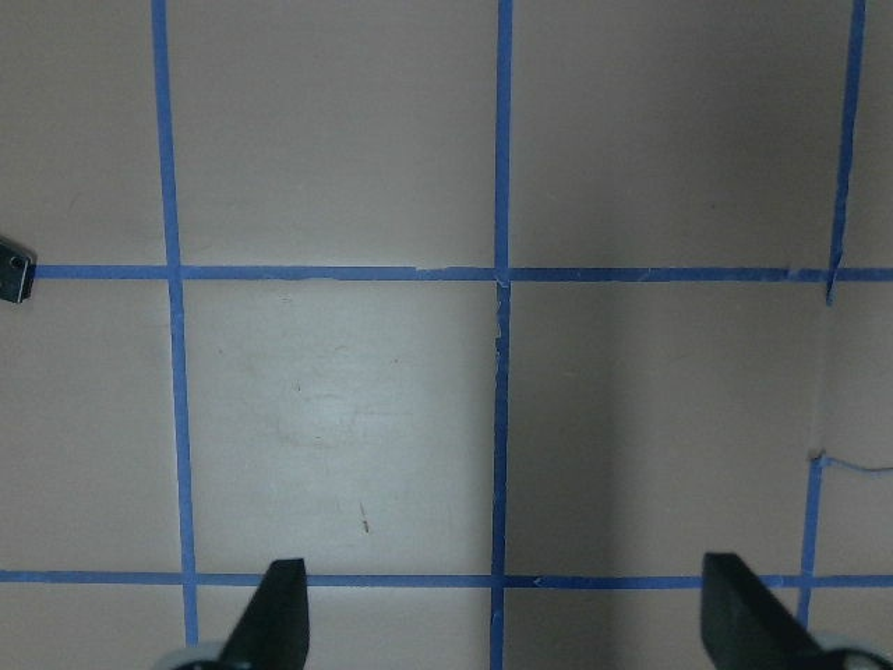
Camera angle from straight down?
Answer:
around 8 degrees
